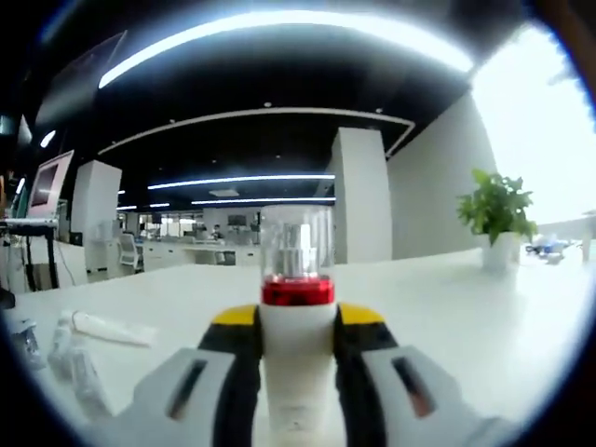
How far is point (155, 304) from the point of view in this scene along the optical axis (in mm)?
322

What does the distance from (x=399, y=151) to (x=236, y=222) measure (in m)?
3.967

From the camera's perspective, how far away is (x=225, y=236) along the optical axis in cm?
463.0

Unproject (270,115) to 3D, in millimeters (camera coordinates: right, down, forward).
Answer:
(-388, -1540, 2530)

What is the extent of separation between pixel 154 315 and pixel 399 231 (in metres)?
3.625

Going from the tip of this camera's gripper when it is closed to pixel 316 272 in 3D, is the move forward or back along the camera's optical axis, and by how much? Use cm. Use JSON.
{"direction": "back", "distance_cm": 3.8}

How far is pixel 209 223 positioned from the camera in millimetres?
4600

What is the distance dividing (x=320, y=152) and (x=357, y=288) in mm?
3522

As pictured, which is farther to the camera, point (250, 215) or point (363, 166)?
point (250, 215)

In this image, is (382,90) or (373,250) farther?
(373,250)

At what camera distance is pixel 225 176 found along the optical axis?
4.347m

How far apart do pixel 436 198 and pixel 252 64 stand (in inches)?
112.38

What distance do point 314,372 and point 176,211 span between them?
18.047ft

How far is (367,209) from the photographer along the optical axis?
2.627 meters

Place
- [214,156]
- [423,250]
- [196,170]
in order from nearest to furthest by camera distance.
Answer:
[423,250] → [214,156] → [196,170]

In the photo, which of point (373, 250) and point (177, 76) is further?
point (373, 250)

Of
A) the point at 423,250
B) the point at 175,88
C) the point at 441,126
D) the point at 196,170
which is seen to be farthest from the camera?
the point at 196,170

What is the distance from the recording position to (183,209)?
4551 millimetres

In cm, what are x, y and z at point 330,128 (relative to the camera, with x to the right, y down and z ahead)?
(52.4, -148.3, 284.5)

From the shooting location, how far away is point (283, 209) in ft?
0.300

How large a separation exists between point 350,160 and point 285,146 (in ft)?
4.459

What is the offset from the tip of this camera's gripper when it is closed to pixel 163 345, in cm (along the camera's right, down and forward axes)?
(-19.4, 11.5, 5.1)

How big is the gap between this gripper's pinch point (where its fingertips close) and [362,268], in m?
0.768

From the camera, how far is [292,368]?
3.22 inches

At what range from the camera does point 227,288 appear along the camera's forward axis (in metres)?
0.530

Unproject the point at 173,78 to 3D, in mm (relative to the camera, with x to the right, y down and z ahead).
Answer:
(-1471, -1695, 1504)

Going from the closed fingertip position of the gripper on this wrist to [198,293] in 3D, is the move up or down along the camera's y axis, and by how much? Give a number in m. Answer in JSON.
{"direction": "down", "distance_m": 0.140}
